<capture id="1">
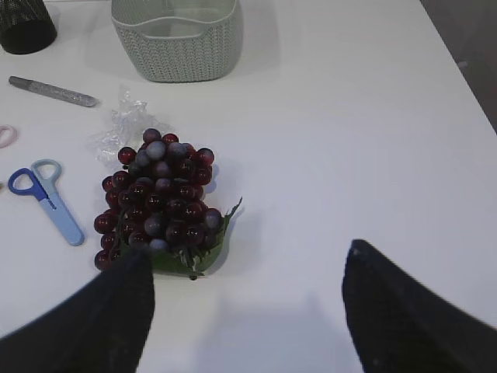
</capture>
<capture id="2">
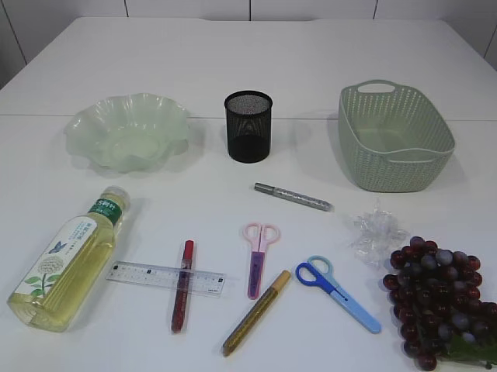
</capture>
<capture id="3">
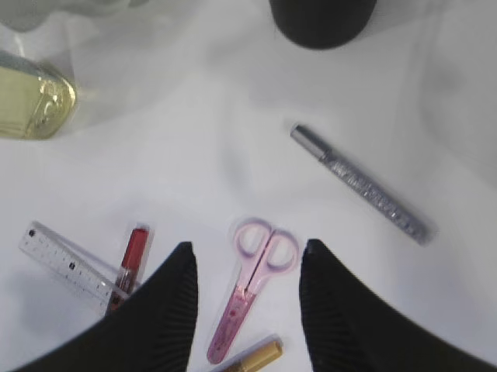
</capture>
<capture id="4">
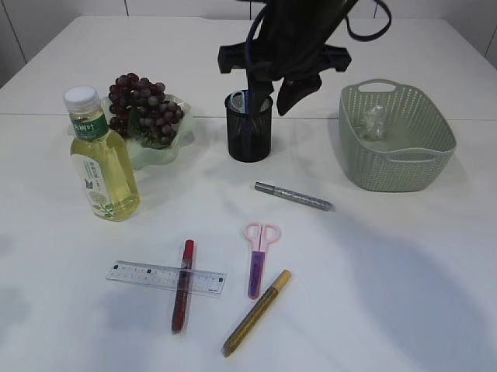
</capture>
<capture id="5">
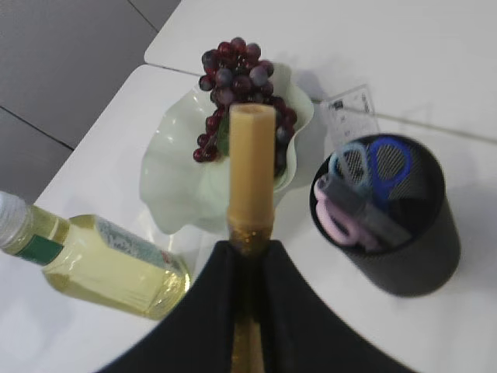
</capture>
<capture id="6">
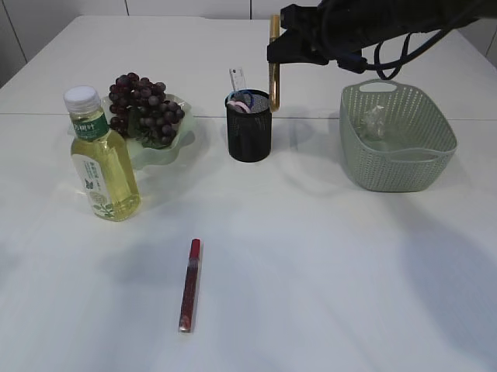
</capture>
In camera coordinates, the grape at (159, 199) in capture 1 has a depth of 0.337 m.
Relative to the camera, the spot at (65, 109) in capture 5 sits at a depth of 1.014 m.
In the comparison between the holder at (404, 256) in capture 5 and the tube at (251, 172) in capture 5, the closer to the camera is the tube.
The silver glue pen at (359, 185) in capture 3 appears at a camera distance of 0.290 m.
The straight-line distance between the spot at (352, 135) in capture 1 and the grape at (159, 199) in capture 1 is 0.243 m.
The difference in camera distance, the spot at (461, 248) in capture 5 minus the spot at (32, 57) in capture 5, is -0.624 m.
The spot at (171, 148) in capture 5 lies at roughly 0.493 m from the camera.
